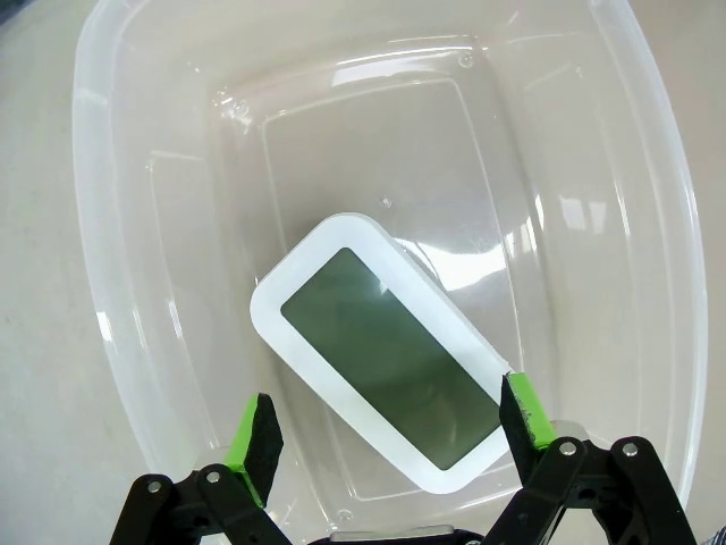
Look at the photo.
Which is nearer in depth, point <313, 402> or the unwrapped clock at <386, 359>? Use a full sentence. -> Looking at point <313, 402> and the unwrapped clock at <386, 359>, what sits nearer the lens is the unwrapped clock at <386, 359>.
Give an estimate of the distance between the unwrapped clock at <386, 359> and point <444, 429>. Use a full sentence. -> The vector from the unwrapped clock at <386, 359> to point <444, 429> has a length of 1.7 inches.
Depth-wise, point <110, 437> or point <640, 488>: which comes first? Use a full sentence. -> Looking at point <110, 437> and point <640, 488>, the camera sits closer to point <640, 488>.
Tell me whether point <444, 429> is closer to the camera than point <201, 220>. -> Yes
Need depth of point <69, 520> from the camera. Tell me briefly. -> Measured from the camera, point <69, 520> is 9.3 inches away.
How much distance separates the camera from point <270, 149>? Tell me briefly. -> The z-distance from the camera to point <270, 149> is 8.4 inches.
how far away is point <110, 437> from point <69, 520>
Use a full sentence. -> The vector from point <69, 520> to point <110, 437> has a length of 4.8 inches.
